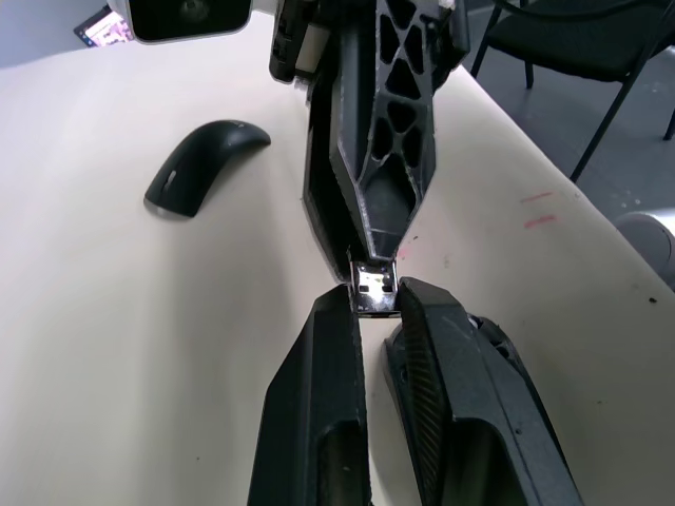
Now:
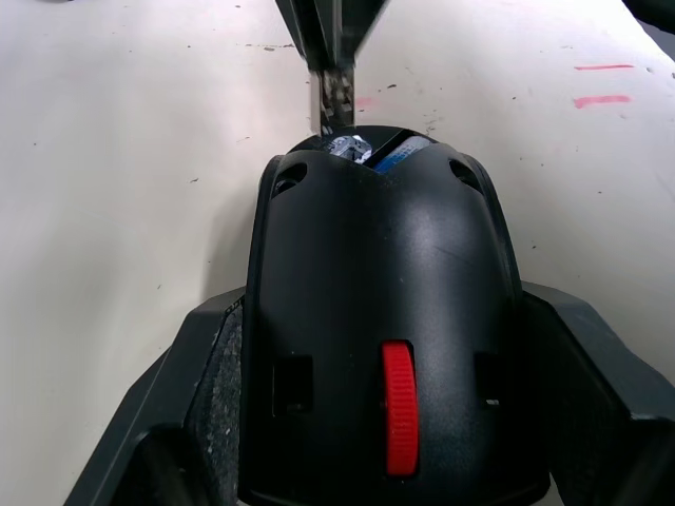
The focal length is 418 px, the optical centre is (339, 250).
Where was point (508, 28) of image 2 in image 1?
[471, 180]
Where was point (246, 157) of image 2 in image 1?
hidden
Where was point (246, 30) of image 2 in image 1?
hidden
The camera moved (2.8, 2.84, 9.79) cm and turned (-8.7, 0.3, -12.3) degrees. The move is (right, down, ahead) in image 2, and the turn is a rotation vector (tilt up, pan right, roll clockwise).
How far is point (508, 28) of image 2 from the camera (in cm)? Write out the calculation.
In image 1: (471, 180)
Lens distortion: small
Corrected for the turn = (471, 180) rotated by (8.7, -0.3, 12.3) degrees = (492, 144)
Shift in y = 144 - 28 = 116 px
Pixels from centre = 144 - 250 = -106 px
Depth = (focal length * move down - pixels from centre * move ahead) / shift = (418 * 2.84 - (-106) * 9.79) / 116 = (1187.12 - (-1037.74)) / 116 = 2224.86 / 116 = 19.2 cm
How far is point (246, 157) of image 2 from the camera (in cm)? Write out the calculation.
In image 1: hidden, so can't triangulate
Estimated depth ≈ 14.5 cm
